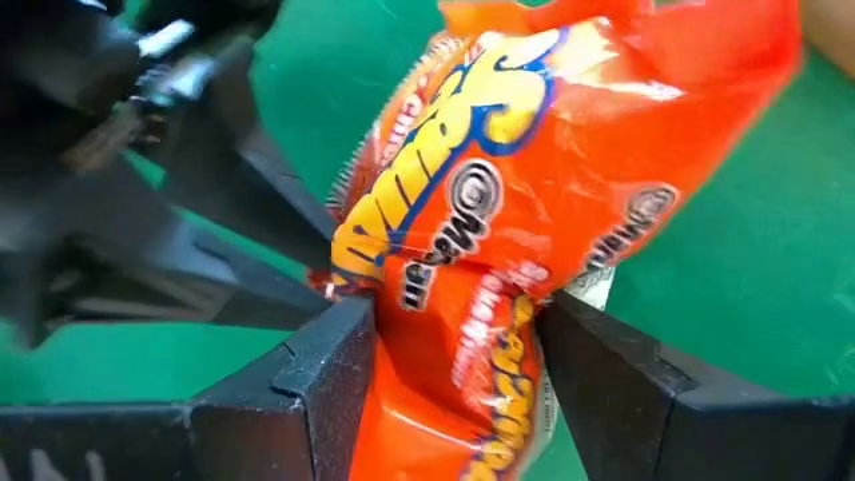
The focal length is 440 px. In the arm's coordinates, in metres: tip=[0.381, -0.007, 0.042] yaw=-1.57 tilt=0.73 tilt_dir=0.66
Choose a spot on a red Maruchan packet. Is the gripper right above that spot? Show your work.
Red Maruchan packet: at (571, 111)
Where the gripper would land: (467, 314)
Offset right in the image ≈ 0.033 m
Offset up in the image ≈ 0.033 m
Image right, in the arm's axes = (cos(yaw), sin(yaw)) = (cos(-1.57), sin(-1.57)) = (0.001, -1.000)
Image up, in the arm's axes = (-sin(yaw), cos(yaw)) = (1.000, 0.001)
Move = offset right × image right + offset up × image up = 0.033 × (0.001, -1.000) + 0.033 × (1.000, 0.001) = (0.033, -0.033) m
Target = tip + move = (0.381, -0.007) + (0.033, -0.033) = (0.414, -0.040) m
Distance to move = √(0.033² + (-0.033)²) = 0.047 m
Lined up (within 0.02 m)? 0.047 ≥ 0.02, so no
